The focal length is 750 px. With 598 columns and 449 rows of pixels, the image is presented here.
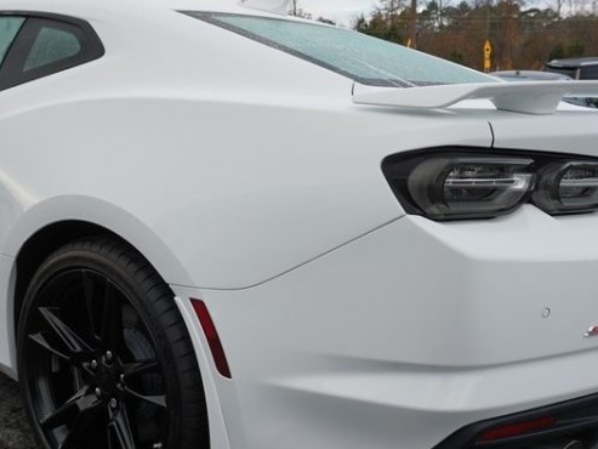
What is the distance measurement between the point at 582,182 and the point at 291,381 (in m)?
0.80

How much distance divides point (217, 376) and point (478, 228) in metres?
0.68

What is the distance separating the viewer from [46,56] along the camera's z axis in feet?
7.56

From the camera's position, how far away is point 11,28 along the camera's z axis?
2.48 meters

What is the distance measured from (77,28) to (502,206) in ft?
4.63

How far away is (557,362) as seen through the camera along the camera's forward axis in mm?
1654

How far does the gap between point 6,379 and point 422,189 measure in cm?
218

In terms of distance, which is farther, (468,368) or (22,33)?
(22,33)

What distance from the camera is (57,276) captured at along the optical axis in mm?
2039

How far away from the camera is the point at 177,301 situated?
5.85 ft

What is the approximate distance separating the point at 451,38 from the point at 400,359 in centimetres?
4742

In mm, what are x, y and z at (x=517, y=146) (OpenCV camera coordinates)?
(455, -164, 1636)

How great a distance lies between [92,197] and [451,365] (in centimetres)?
99

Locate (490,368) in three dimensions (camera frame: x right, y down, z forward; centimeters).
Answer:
(38, 29, 155)

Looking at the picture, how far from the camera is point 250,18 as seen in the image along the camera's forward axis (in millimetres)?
2583

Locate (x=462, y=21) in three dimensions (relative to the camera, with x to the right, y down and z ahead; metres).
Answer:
(9.94, -12.49, 47.50)

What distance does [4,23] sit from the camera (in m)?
2.52

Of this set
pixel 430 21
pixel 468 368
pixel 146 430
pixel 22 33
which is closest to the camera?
pixel 468 368

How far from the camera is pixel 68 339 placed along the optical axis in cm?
208

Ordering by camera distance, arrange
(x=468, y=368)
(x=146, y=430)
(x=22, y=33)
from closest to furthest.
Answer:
(x=468, y=368) → (x=146, y=430) → (x=22, y=33)

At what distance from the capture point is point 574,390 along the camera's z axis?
1.67 m

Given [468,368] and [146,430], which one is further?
[146,430]

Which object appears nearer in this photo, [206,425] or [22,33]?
[206,425]
